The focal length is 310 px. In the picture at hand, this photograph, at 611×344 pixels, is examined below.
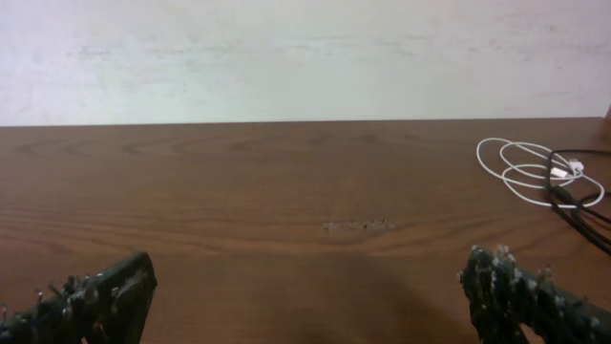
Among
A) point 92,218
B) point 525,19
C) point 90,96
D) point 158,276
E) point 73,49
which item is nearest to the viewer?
point 158,276

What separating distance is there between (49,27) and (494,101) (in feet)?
2.72

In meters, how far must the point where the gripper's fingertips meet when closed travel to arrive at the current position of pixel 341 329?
0.19

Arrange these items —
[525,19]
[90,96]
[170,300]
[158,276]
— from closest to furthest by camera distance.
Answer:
[170,300], [158,276], [525,19], [90,96]

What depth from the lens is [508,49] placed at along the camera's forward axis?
539mm

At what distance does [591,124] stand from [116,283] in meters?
0.76

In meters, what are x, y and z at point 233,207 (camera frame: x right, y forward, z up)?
(-0.088, 0.395, -0.048)

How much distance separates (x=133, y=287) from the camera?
3.24 inches

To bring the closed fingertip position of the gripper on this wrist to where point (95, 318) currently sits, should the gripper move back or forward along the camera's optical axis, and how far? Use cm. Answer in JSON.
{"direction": "back", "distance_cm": 2.6}

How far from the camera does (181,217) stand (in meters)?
0.38

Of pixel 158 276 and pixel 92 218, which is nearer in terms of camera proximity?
pixel 158 276

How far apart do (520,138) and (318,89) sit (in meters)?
0.36

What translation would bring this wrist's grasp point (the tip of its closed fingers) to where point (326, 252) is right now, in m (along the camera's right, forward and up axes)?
(0.026, 0.230, -0.051)

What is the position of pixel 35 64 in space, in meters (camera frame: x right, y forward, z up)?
(-0.506, 0.582, 0.201)

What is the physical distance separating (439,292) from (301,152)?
301mm

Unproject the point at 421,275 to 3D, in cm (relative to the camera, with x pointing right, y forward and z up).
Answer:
(11.4, 29.5, -10.1)

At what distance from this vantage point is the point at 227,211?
1.273 feet

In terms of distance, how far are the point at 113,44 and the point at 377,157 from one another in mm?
512

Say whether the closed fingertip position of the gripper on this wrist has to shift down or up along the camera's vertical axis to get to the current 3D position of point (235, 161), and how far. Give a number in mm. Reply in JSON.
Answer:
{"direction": "up", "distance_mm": 50}

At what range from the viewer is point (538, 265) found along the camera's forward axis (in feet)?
0.98

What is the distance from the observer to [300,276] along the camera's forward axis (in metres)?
0.30

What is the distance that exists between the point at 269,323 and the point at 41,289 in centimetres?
22.9

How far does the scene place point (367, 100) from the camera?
1.958ft

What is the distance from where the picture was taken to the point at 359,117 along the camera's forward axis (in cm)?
61.4

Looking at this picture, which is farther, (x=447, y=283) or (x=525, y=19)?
(x=525, y=19)

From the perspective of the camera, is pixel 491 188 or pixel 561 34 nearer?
pixel 491 188

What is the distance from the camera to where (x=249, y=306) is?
0.904 feet
